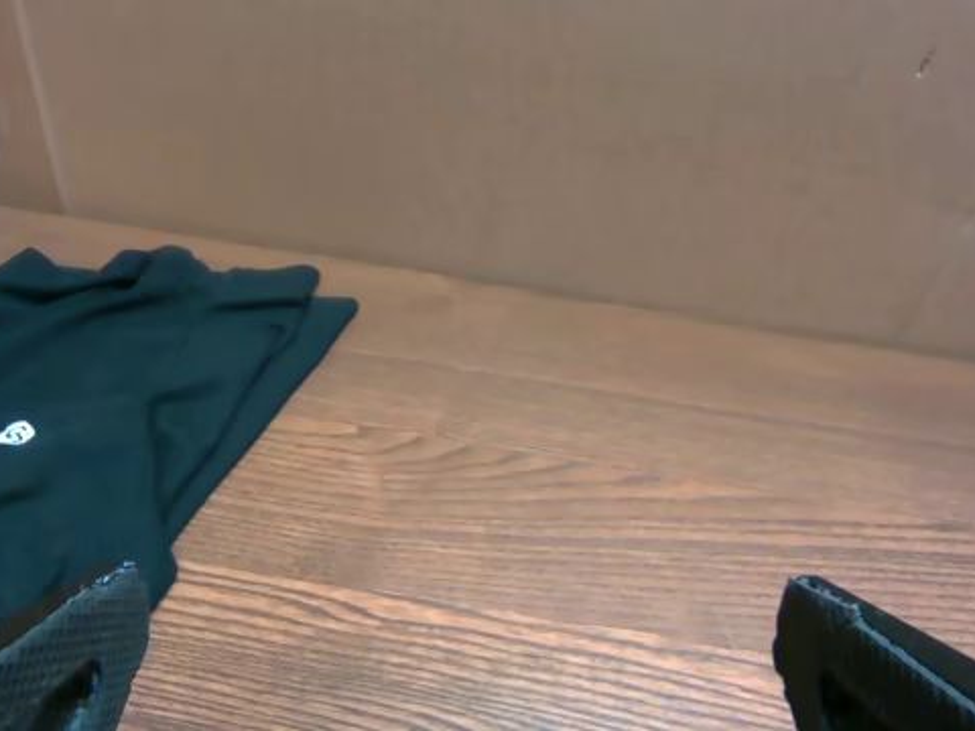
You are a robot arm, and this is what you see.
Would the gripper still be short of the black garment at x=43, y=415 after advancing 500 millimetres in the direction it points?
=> no
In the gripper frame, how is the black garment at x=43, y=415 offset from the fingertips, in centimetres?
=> Shift 23.1 centimetres left, 10.9 centimetres down and 23.8 centimetres forward.
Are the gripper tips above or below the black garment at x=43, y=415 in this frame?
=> In the frame, the gripper tips are below the black garment at x=43, y=415.
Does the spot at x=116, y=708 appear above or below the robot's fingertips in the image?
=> In the image, the spot at x=116, y=708 is below the robot's fingertips.
